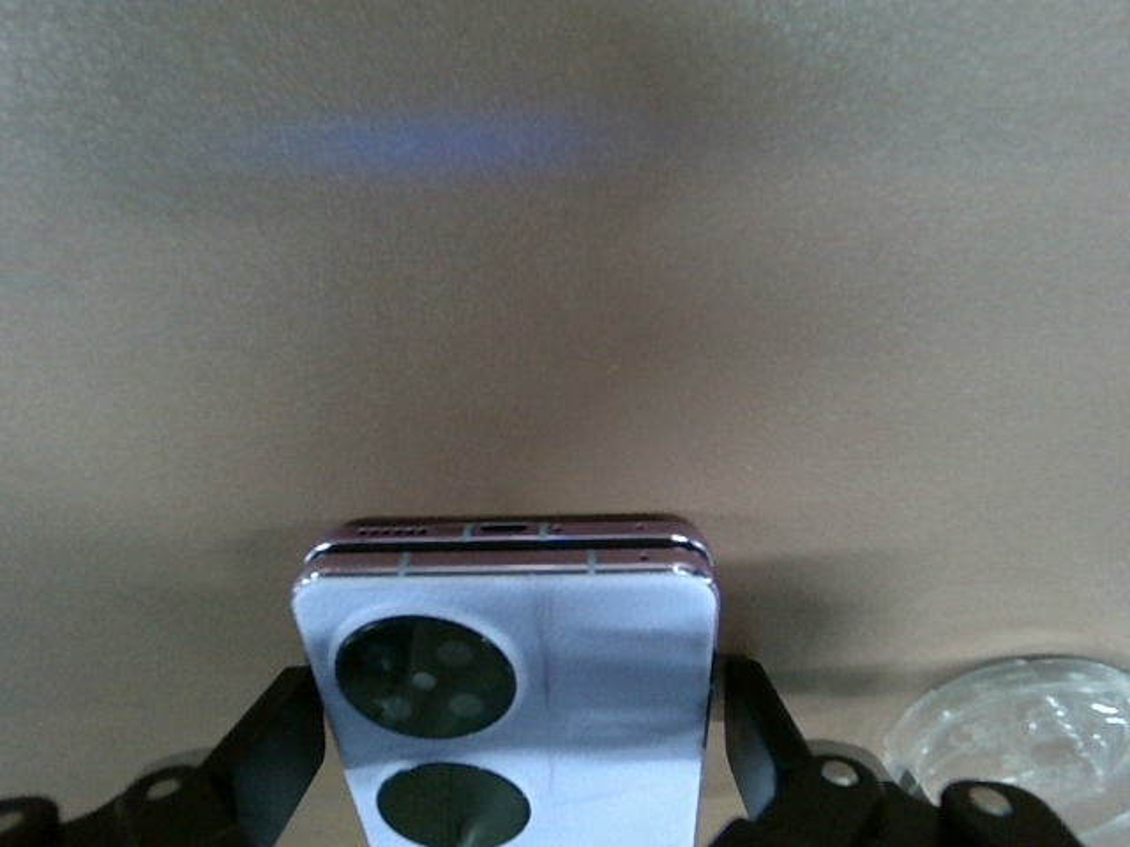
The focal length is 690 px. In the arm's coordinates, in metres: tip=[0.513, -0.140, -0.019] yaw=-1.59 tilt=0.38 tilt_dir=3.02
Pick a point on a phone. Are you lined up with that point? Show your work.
Phone: at (532, 655)
Spot straight below the gripper: (524, 674)
Offset right in the image ≈ 0.005 m
Offset up in the image ≈ 0.035 m
Image right, in the arm's axes = (cos(yaw), sin(yaw)) = (cos(-1.59), sin(-1.59)) = (-0.019, -1.000)
Image up, in the arm's axes = (-sin(yaw), cos(yaw)) = (1.000, -0.019)
Move = offset right × image right + offset up × image up = 0.005 × (-0.019, -1.000) + 0.035 × (1.000, -0.019) = (0.035, -0.006) m
Target = tip + move = (0.513, -0.140) + (0.035, -0.006) = (0.548, -0.146) m
Length of the move = √(0.035² + (-0.006)²) = 0.036 m
Lined up (within 0.02 m)? 0.036 ≥ 0.02, so no
